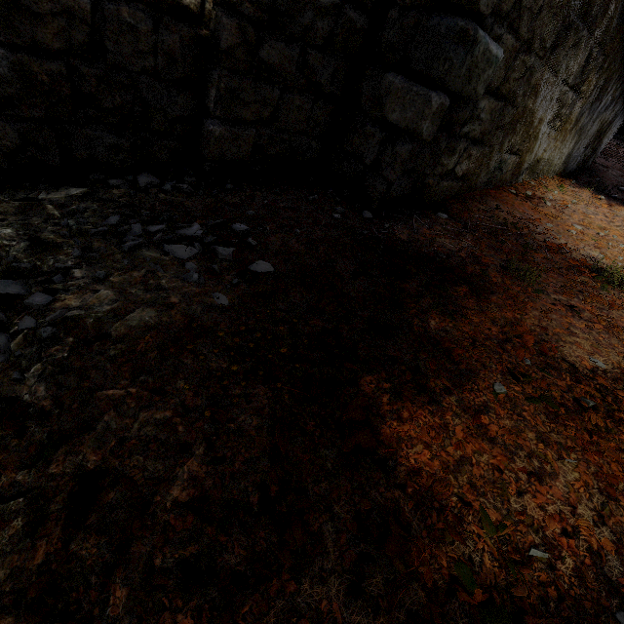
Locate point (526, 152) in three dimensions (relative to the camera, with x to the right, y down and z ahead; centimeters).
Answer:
(297, -220, 431)

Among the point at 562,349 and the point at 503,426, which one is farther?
the point at 562,349

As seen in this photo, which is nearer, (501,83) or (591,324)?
(591,324)

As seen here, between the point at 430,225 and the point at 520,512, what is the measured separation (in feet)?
8.65

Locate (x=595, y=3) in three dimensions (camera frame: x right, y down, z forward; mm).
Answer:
(2778, -3027, 3061)

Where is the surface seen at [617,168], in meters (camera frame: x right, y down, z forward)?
(6.47, -3.04, 6.60)

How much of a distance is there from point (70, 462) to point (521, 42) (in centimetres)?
440

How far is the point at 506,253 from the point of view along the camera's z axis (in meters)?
2.91

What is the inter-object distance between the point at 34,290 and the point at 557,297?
11.4 feet

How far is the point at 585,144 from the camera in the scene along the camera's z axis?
212 inches

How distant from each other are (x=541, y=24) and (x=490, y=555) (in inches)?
163

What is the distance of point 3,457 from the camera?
3.57 feet

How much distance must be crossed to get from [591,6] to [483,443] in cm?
438

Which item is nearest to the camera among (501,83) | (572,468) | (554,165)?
(572,468)

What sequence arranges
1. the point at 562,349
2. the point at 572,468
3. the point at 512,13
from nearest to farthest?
the point at 572,468
the point at 562,349
the point at 512,13

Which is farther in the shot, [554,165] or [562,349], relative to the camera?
[554,165]

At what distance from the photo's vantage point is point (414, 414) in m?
1.45

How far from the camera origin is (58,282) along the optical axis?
5.47ft

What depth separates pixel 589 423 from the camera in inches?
61.3

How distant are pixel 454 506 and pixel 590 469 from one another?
71 centimetres

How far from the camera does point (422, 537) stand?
1.12 metres

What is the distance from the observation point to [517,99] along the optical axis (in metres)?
3.36

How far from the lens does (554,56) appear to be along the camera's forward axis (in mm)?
3242
